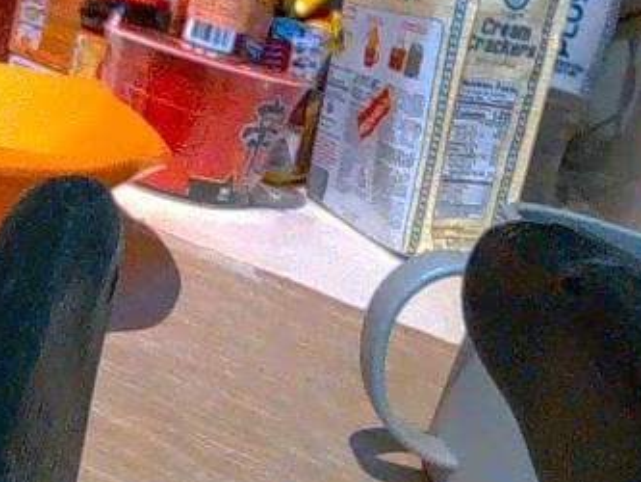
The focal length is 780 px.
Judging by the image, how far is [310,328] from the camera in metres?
0.313

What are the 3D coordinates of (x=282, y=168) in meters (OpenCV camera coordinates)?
(-0.030, -0.054, 0.572)

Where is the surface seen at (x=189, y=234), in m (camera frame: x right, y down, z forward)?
(-0.067, -0.004, 0.388)

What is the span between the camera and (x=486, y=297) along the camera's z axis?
0.341ft

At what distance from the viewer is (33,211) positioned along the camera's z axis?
82mm

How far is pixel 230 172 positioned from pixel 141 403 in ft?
0.824

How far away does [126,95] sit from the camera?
17.26 inches

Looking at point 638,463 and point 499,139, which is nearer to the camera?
point 638,463

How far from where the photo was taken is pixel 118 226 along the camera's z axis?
95 millimetres

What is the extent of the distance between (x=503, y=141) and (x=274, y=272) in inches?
7.03

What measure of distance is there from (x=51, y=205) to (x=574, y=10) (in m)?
0.487

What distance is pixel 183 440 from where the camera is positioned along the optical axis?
0.206m

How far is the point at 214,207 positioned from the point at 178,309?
0.178 m

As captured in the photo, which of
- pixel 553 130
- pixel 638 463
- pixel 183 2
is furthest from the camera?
pixel 553 130

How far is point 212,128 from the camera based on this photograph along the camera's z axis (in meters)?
0.434

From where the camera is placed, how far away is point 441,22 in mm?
434

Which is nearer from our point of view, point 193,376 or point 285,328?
point 193,376

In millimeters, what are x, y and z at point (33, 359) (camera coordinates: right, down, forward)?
(-24, 10, 62)

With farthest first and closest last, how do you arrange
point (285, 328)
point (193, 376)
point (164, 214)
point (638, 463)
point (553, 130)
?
point (553, 130)
point (164, 214)
point (285, 328)
point (193, 376)
point (638, 463)

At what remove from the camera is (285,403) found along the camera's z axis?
245 millimetres

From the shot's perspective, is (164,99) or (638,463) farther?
(164,99)

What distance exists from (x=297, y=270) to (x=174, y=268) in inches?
3.09
